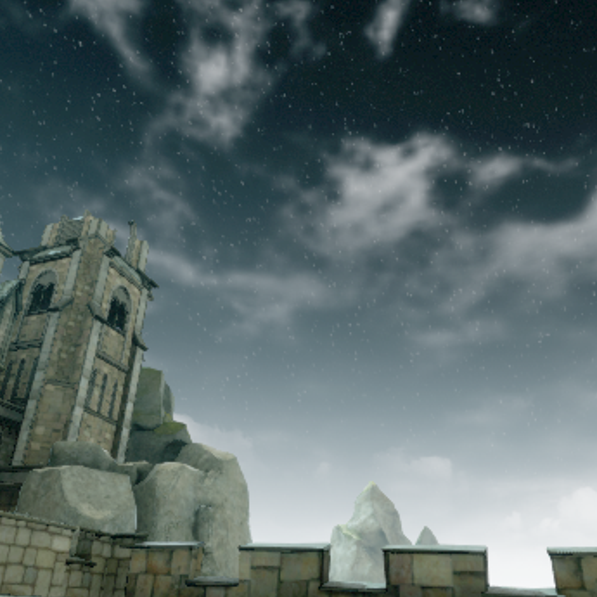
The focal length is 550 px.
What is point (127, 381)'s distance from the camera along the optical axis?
113 feet

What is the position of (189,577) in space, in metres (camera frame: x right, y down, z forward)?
(-2.88, 7.41, 13.91)

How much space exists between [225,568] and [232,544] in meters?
1.68

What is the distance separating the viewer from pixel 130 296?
36.6m

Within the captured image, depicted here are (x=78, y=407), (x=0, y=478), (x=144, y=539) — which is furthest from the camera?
(x=78, y=407)

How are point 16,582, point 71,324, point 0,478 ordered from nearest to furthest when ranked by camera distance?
point 16,582
point 0,478
point 71,324

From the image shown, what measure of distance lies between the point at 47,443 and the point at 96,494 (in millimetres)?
4748

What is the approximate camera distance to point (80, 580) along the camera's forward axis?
13.9 metres

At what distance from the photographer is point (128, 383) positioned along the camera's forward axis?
3434cm

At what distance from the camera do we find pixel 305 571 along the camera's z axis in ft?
42.4

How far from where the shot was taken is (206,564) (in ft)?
93.3

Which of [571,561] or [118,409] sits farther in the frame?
[118,409]

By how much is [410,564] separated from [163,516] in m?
18.9

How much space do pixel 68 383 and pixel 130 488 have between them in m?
7.23

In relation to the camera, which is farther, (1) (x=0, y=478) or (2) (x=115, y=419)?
(2) (x=115, y=419)

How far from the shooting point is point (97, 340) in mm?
32214

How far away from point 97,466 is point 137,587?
1415cm

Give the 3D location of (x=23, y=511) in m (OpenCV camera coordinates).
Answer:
(-12.81, 10.02, 24.81)

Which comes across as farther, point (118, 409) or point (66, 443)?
point (118, 409)

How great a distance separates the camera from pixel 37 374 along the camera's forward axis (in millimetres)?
29983

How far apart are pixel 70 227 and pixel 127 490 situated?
19.0m

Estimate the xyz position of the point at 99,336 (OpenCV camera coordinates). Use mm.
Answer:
(-11697, 2437, 32359)

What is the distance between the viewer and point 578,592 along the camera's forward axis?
10.8m
